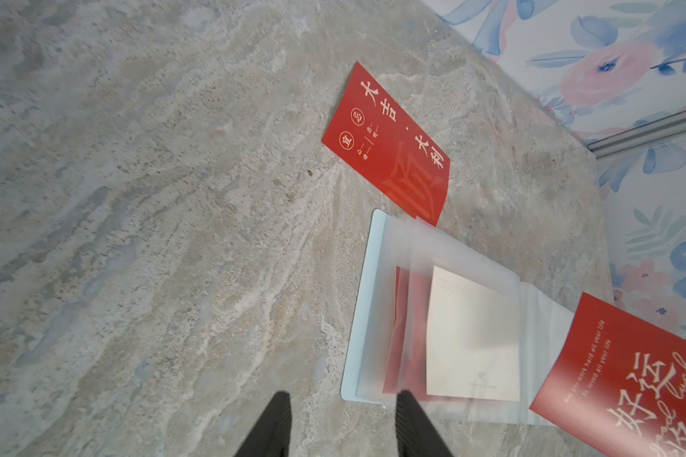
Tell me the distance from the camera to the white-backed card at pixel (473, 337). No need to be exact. Looks like 0.26 meters.
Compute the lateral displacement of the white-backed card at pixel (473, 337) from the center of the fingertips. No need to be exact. 0.12 meters to the right or so.
